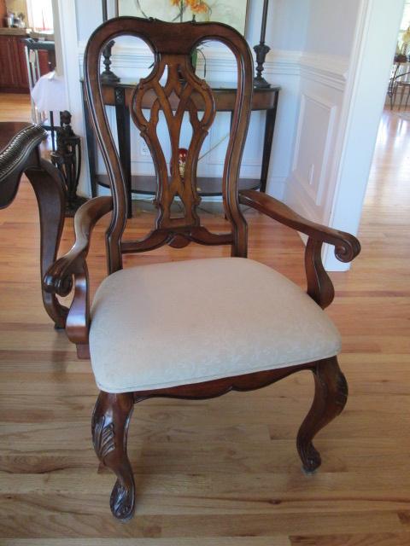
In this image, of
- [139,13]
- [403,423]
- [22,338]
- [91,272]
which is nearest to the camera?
[403,423]

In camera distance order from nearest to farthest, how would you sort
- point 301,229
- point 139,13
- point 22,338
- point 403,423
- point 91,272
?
1. point 301,229
2. point 403,423
3. point 22,338
4. point 91,272
5. point 139,13

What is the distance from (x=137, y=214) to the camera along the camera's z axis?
2.70m

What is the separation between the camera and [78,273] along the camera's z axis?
852mm

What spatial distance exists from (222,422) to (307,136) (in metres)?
1.81

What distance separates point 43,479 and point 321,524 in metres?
0.66

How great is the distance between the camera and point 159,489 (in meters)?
1.06

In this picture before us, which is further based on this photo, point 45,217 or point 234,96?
point 234,96

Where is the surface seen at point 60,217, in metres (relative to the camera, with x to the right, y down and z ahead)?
(-0.48, -0.18, 1.45)

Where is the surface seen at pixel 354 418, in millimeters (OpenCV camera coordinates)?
(438, 426, 1292)

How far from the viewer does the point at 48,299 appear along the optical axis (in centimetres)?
148

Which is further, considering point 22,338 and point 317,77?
point 317,77

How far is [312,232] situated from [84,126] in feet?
6.72

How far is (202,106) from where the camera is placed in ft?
7.52

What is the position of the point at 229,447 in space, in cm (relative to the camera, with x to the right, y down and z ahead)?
(7, 47, 118)

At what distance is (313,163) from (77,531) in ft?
6.64

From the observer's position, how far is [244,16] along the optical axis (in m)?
2.47

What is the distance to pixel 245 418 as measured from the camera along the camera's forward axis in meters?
1.28

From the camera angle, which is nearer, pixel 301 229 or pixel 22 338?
pixel 301 229

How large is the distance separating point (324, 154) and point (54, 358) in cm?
157

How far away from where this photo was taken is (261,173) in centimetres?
269

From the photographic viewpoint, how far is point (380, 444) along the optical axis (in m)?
1.21

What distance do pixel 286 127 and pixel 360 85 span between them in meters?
1.06
